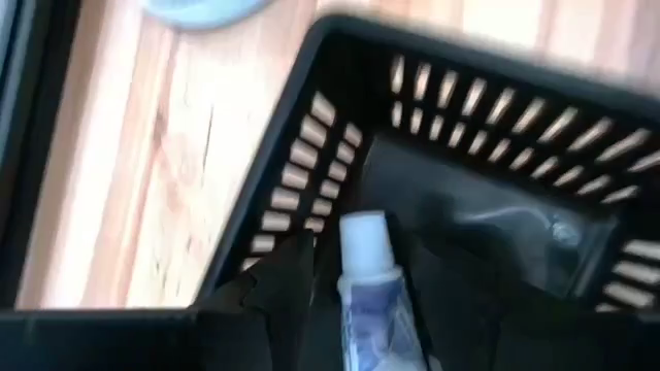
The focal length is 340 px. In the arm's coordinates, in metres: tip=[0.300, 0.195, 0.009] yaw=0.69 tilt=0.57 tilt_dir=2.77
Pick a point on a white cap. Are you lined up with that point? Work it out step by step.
White cap: pixel (367, 258)
Going straight down, the gripper lands at: (363, 246)
Error right in the image ≈ 0.002 m
Error up in the image ≈ -0.004 m
Image right, in the arm's axes = (cos(yaw), sin(yaw)) = (cos(0.69), sin(0.69)) = (0.771, 0.637)
Image up, in the arm's axes = (-sin(yaw), cos(yaw)) = (-0.637, 0.771)
Move = error right × image right + error up × image up = 0.002 × (0.771, 0.637) + (-0.004) × (-0.637, 0.771) = (0.004, -0.002) m
Target = tip + move = (0.300, 0.195) + (0.004, -0.002) = (0.304, 0.193) m
Distance to move = √(0.004² + (-0.002)²) = 0.004 m
Lined up (within 0.02 m)? 0.004 < 0.02, so yes
